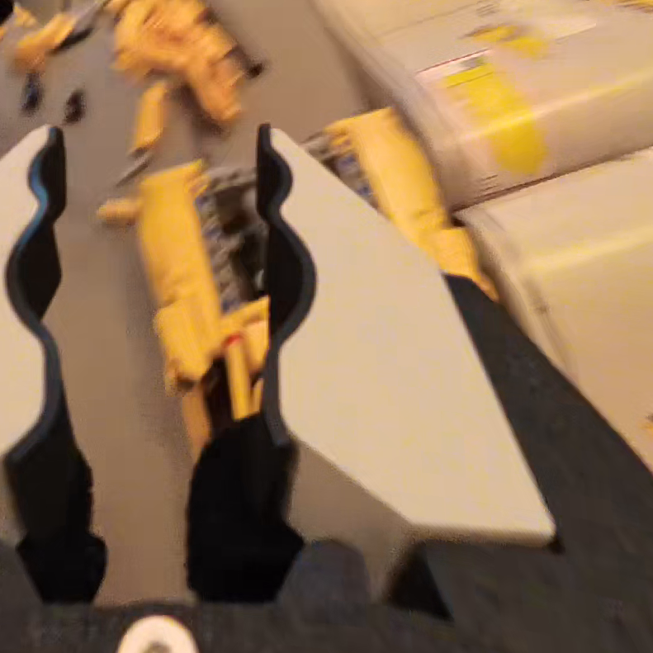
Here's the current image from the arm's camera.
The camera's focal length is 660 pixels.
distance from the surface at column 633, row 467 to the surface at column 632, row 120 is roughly 26.3 centimetres
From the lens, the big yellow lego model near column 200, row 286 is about 25.2 centimetres away.
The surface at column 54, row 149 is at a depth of 11.5 centimetres.
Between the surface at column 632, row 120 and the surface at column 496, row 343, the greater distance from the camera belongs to the surface at column 632, row 120.
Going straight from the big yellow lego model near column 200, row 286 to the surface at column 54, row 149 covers 13.8 centimetres.
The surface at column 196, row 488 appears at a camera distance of 26.4 centimetres.
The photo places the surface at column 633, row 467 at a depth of 8.1 centimetres.
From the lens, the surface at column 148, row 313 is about 29.9 centimetres away.
